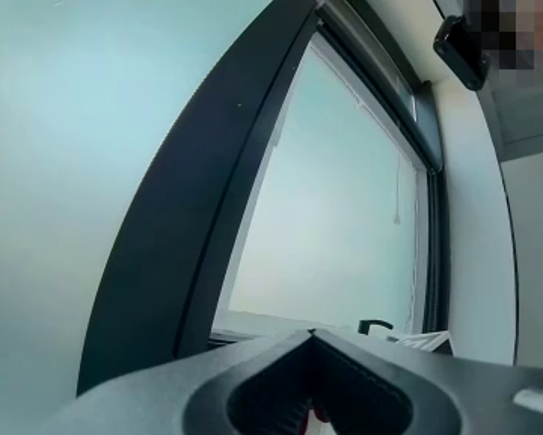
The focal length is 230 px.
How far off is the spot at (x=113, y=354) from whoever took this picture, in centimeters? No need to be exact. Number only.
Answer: 16
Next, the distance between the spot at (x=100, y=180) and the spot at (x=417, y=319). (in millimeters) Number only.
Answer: 927
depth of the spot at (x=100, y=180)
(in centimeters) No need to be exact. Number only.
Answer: 20
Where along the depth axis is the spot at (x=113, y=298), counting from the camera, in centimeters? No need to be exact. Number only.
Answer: 17
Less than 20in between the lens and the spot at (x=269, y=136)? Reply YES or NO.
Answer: YES
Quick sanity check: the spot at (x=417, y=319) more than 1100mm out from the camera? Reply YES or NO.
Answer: NO
